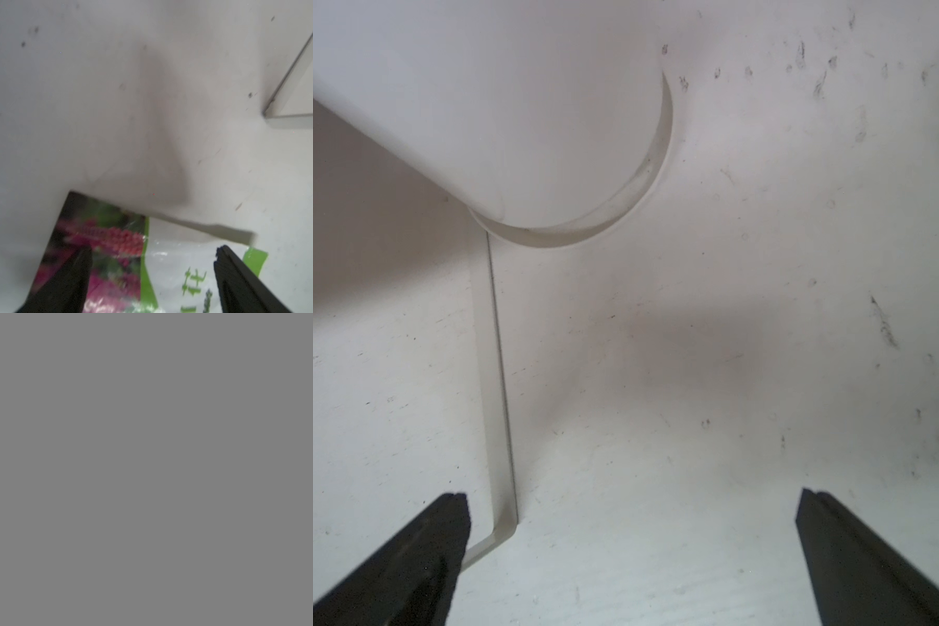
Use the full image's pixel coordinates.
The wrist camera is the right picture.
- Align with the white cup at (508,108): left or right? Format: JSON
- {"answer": "left"}
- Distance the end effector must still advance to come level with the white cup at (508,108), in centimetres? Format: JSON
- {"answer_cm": 4.2}
